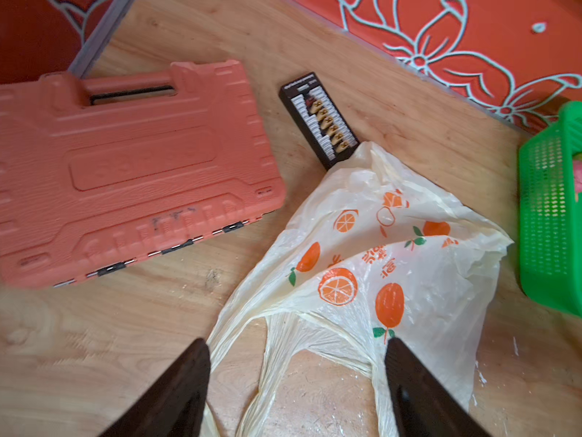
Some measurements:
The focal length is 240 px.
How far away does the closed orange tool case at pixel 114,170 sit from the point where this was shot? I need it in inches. It's 9.7 in away.
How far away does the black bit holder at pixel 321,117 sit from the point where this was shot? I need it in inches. It's 14.5 in away.
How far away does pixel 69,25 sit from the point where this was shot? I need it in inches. It's 12.6 in away.
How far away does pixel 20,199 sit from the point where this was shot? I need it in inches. It's 8.8 in away.
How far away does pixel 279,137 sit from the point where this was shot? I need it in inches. It's 14.4 in away.
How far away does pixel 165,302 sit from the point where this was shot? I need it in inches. It's 11.3 in away.
